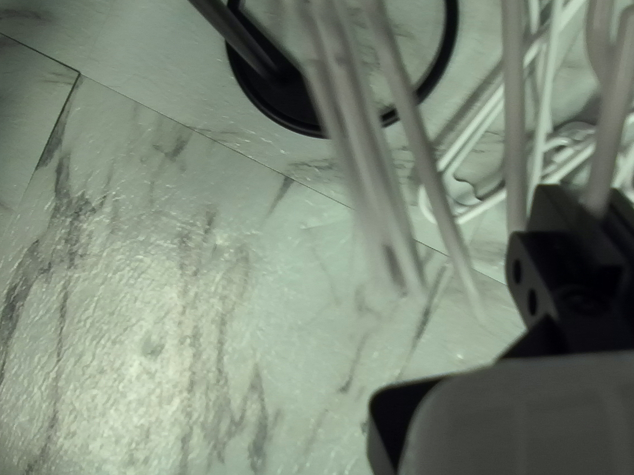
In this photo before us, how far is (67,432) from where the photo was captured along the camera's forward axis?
1.446 feet

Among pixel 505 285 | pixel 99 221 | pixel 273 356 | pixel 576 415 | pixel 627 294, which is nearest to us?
pixel 576 415

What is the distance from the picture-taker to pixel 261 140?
418 millimetres

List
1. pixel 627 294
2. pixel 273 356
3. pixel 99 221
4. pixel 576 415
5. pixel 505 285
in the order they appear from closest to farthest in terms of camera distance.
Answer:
pixel 576 415, pixel 627 294, pixel 505 285, pixel 273 356, pixel 99 221

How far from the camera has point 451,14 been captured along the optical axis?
391 millimetres

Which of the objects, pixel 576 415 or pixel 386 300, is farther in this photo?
pixel 386 300

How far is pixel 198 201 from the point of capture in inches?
16.76

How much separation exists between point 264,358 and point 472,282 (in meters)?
0.150

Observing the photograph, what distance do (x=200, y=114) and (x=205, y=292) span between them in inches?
5.00

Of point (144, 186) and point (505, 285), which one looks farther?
point (144, 186)

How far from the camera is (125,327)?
0.434 meters

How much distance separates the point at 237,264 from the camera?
0.419m

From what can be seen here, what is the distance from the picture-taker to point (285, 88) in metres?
0.409

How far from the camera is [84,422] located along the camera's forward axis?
0.438 metres

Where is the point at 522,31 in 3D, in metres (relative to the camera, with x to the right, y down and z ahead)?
(0.130, -0.130, 0.371)

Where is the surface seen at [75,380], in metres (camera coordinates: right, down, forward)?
(-0.176, 0.105, 0.440)

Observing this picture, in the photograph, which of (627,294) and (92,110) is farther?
(92,110)

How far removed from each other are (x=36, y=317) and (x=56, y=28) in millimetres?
216

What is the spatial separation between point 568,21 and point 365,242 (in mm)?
194

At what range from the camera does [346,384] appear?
402 mm

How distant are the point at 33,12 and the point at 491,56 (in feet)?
1.108

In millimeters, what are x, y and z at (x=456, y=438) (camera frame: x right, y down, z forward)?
(17, 25, 73)
